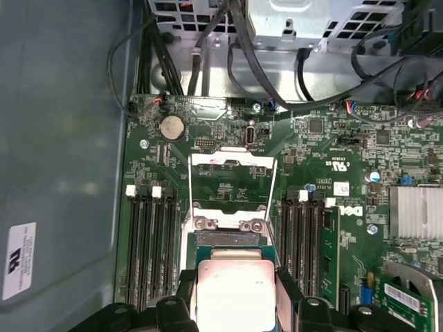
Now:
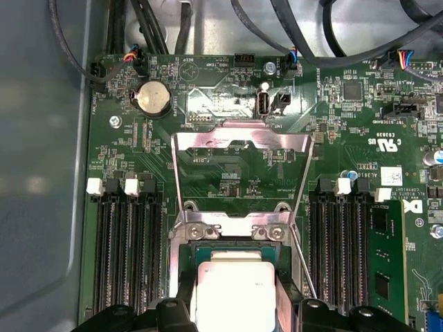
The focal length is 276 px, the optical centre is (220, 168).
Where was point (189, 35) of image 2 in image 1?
[198, 78]
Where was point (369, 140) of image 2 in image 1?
[327, 162]
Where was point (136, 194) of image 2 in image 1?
[159, 196]
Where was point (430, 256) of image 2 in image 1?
[366, 246]
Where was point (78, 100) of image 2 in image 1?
[119, 128]
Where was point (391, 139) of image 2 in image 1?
[342, 162]
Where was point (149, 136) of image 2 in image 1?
[168, 155]
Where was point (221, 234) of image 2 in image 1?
[217, 226]
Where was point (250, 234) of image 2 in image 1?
[238, 227]
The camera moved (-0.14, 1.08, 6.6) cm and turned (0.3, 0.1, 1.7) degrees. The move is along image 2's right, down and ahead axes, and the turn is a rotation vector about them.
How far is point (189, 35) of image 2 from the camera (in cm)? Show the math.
Match in image 1: (198, 78)
Lens distortion: small
Without the rotation = (198, 78) rotated by (-0.3, -0.1, -1.7) degrees = (195, 80)
Shift in y = 80 - 35 = 45 px
Pixels from centre = 80 - 168 = -88 px
Depth = (focal length * move down - pixels from centre * move ahead) / shift = (276 * 1.08 - (-88) * 6.6) / 45 = (298.08 - (-580.8)) / 45 = 878.88 / 45 = 19.5 cm
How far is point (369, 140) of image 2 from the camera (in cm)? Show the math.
Match in image 1: (327, 162)
Lens distortion: small
Without the rotation = (327, 162) rotated by (-0.3, -0.1, -1.7) degrees = (326, 160)
Shift in x = 326 - 369 = -43 px
Pixels from centre = 326 - 220 = 106 px
Depth = (focal length * move right - pixels from centre * move ahead) / shift = (276 * (-0.14) - 106 * 6.6) / (-43) = (-38.64 - 699.6) / (-43) = -738.24 / (-43) = 17.2 cm
